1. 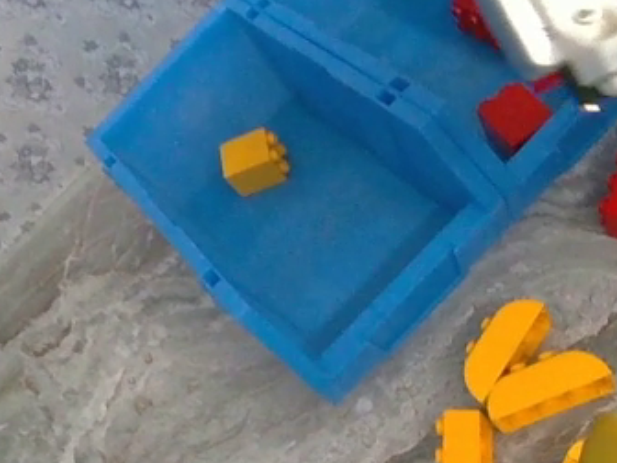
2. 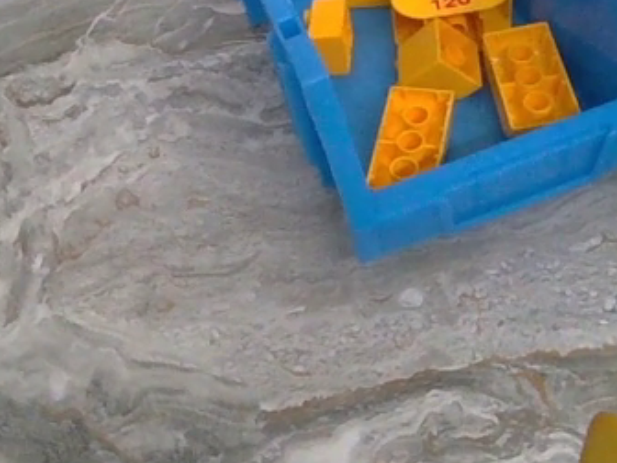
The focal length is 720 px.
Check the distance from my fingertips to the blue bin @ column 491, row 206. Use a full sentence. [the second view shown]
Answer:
The Euclidean distance from the gripper fingertips to the blue bin @ column 491, row 206 is 25.7 cm.
